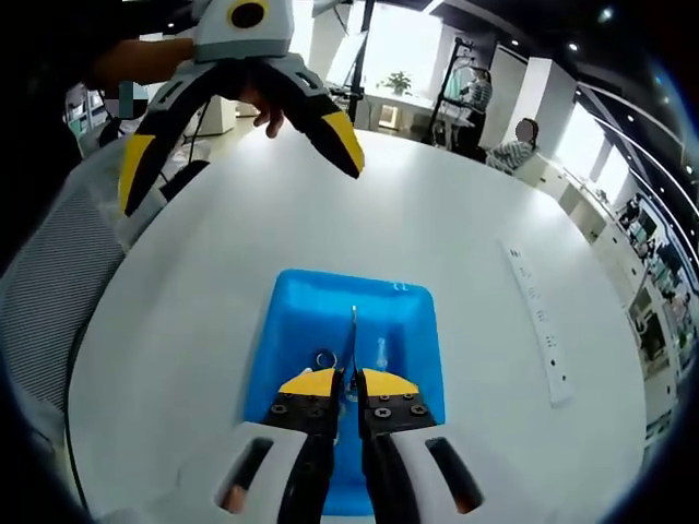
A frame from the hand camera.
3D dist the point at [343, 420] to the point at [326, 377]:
8.2 cm
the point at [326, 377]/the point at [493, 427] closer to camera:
The point at [326, 377]
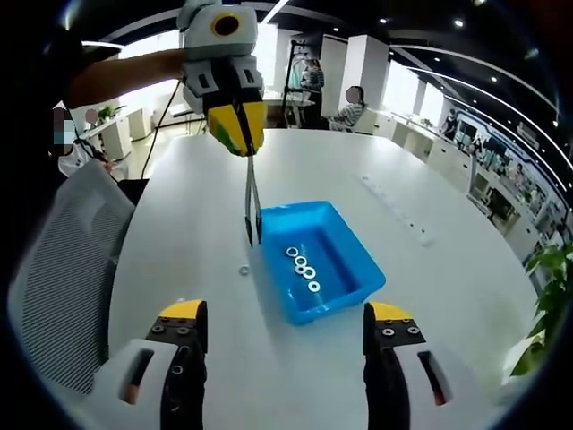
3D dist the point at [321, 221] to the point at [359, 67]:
438.5 cm
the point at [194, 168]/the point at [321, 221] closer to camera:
The point at [321, 221]
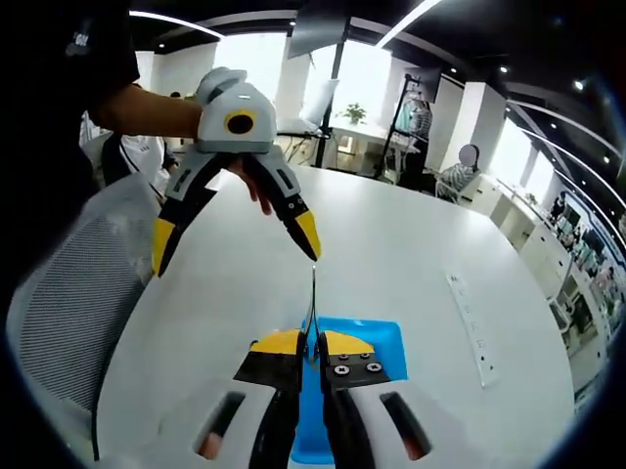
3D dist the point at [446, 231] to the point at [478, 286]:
22.9 cm
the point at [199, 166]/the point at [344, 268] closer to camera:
The point at [199, 166]
